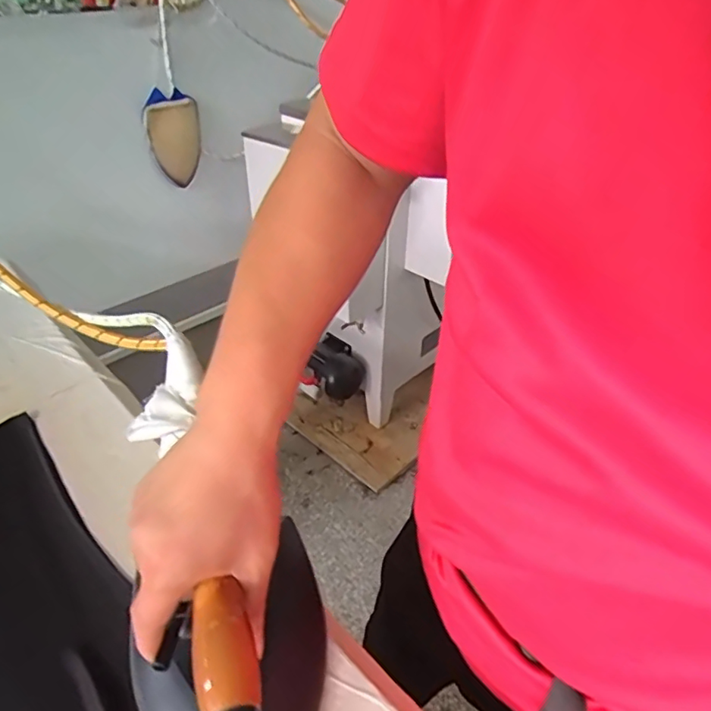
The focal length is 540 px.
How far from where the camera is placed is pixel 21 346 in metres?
0.68

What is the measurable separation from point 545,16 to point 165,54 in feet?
4.13

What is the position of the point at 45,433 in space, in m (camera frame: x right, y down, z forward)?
(-0.329, 0.083, 0.576)

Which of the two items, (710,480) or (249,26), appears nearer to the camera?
(710,480)

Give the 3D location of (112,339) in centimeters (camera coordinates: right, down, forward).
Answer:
(-26.7, -1.8, 59.8)

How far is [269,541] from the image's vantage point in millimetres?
319

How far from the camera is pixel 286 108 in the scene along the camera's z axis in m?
1.49

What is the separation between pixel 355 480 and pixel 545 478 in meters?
1.44

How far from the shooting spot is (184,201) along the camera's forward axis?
4.623ft

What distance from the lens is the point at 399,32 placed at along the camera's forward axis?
0.28m

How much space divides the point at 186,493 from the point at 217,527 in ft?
0.09

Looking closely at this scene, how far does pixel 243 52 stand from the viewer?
1.40m

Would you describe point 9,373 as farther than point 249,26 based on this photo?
No

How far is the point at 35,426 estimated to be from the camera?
0.58 meters

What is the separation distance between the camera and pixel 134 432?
1.360ft

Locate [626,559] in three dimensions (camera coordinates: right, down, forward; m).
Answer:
(0.114, 0.086, 0.230)

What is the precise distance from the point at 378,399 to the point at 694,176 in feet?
5.13

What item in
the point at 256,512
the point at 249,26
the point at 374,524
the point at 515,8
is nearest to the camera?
the point at 515,8

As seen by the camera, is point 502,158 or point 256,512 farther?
point 256,512

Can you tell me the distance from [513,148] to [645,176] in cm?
6.8

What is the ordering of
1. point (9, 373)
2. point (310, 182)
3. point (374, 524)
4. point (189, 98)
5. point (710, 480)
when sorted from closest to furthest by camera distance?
point (710, 480), point (310, 182), point (9, 373), point (189, 98), point (374, 524)

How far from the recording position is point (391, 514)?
1.55 m

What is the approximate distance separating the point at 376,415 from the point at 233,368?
4.795ft
